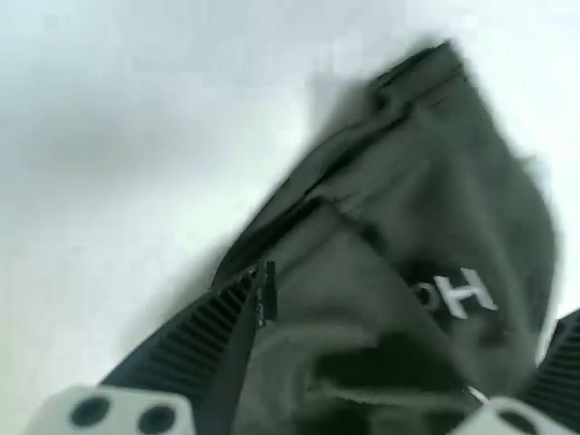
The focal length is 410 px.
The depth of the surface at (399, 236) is nineteen centimetres.
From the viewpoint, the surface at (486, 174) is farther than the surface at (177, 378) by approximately ten centimetres.
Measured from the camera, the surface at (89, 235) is seventeen centimetres away.
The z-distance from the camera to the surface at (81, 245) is seventeen centimetres.
